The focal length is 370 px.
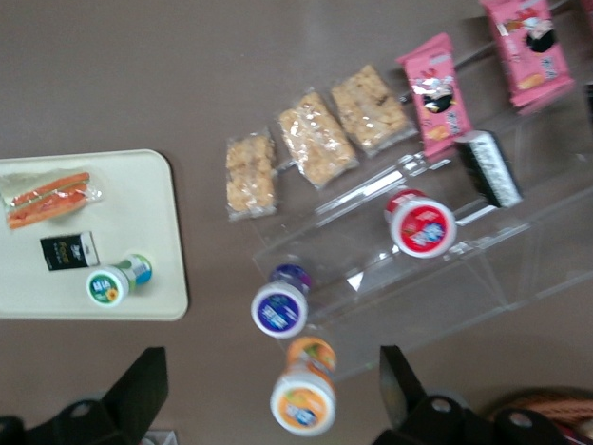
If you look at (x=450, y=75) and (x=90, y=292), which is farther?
(x=90, y=292)

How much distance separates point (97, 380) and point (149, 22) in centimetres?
59.0

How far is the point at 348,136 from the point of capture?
471 millimetres

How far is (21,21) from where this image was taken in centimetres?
52.8

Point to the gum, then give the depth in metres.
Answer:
[111,284], 0.496 metres

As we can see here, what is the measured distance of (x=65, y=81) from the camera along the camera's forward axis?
0.536 metres

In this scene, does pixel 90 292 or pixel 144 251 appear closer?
pixel 90 292

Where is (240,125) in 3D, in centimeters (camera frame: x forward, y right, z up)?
(51.0, -7.7, 13.4)

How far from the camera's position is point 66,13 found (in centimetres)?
51.5

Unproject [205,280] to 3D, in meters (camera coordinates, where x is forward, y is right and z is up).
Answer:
(0.568, -0.140, -0.089)

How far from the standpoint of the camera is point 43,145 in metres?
0.562

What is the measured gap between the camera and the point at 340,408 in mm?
580

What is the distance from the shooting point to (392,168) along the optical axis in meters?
0.487

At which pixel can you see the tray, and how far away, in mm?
[133, 196], 555 mm

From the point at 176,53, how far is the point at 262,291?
1.160 ft

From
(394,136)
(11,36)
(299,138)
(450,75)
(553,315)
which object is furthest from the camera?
(11,36)

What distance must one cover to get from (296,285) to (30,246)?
1.591 ft

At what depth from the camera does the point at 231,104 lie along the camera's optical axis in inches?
19.91

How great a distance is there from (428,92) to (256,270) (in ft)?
1.095

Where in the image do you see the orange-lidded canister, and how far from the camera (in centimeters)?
[303,399], 31.9 centimeters
